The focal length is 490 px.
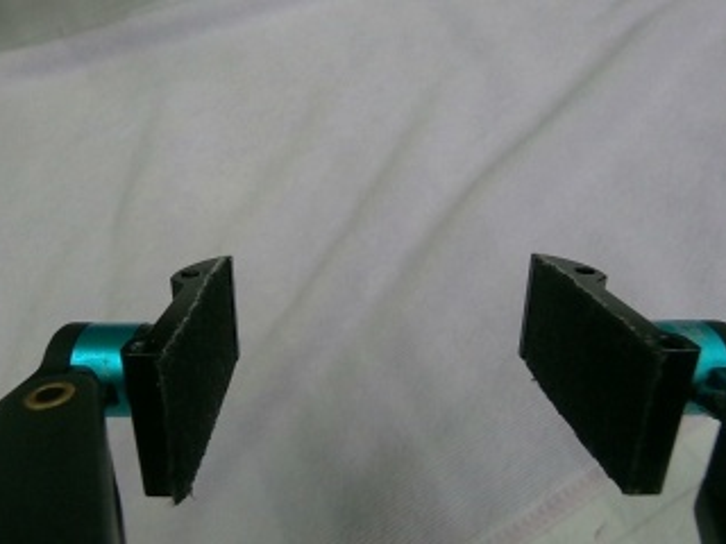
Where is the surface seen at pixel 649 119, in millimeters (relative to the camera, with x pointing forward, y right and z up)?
(213, 119, 64)

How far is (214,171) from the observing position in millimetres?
218

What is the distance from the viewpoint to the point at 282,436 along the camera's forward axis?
0.508 feet

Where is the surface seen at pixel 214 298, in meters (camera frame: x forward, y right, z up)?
(0.090, -0.028, -0.005)

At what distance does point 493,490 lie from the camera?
143mm

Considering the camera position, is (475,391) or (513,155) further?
(513,155)

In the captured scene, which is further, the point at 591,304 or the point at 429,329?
the point at 429,329

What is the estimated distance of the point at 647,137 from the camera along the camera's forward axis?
0.682 ft

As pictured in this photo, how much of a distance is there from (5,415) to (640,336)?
0.086m

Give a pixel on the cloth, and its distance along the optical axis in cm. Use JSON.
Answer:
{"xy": [393, 146], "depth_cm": 21.7}

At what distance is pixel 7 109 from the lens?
25.6 cm

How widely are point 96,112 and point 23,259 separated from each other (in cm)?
9.2

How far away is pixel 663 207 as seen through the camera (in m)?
0.190

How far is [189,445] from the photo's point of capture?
0.241 ft

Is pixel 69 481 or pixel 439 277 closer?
pixel 69 481

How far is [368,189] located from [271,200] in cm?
4.1

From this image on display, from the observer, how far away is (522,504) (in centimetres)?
14.1

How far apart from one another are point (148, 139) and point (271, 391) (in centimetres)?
14.6
